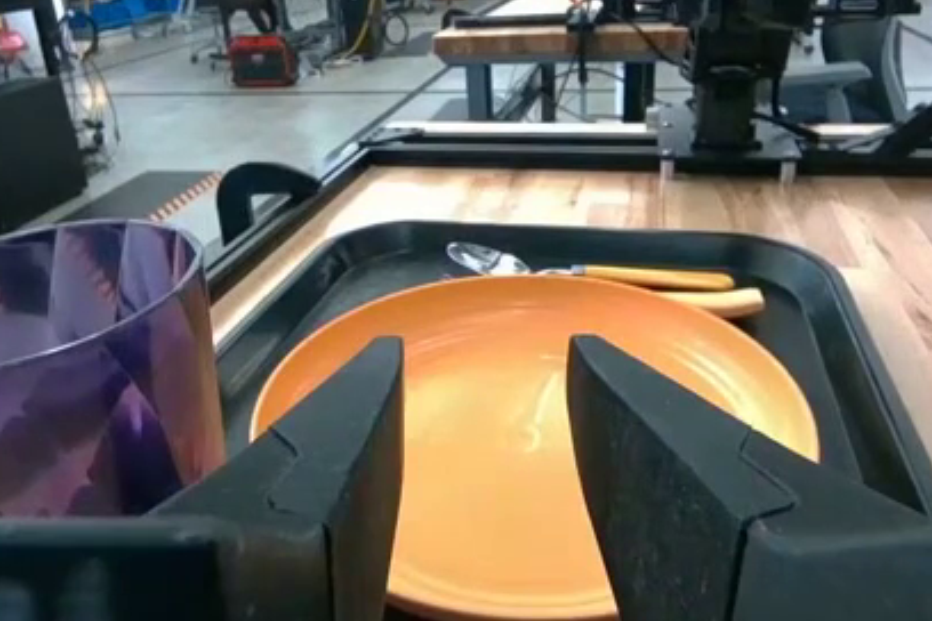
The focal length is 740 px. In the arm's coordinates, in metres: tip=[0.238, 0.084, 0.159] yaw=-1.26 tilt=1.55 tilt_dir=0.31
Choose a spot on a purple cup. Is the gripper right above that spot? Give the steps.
Purple cup: pixel (35, 366)
Where the gripper would land: below the image
Offset right in the image ~ -0.097 m
Offset up in the image ~ 0.044 m
Image right, in the arm's axes = (cos(yaw), sin(yaw)) = (cos(-1.26), sin(-1.26)) = (0.306, -0.952)
Image up, in the arm's axes = (-sin(yaw), cos(yaw)) = (0.952, 0.306)
Move = offset right * image right + offset up * image up = -0.097 * (0.306, -0.952) + 0.044 * (0.952, 0.306) = (0.012, 0.106) m
New position = tip + move = (0.238, 0.084) + (0.012, 0.106) = (0.250, 0.190) m
Length of the move = sqrt(0.012**2 + 0.106**2) = 0.107 m
Lined up (within 0.02 m)? 0.107 >= 0.02, so no
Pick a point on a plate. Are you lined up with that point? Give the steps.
Plate: pixel (496, 555)
Where the gripper would land: below the image
Offset right in the image ~ 0.003 m
Offset up in the image ~ 0.133 m
Image right, in the arm's axes = (cos(yaw), sin(yaw)) = (cos(-1.26), sin(-1.26)) = (0.306, -0.952)
Image up, in the arm's axes = (-sin(yaw), cos(yaw)) = (0.952, 0.306)
Move = offset right * image right + offset up * image up = 0.003 * (0.306, -0.952) + 0.133 * (0.952, 0.306) = (0.128, 0.038) m
New position = tip + move = (0.238, 0.084) + (0.128, 0.038) = (0.366, 0.122) m
Length of the move = sqrt(0.128**2 + 0.038**2) = 0.134 m
Lined up (within 0.02 m)? 0.134 >= 0.02, so no
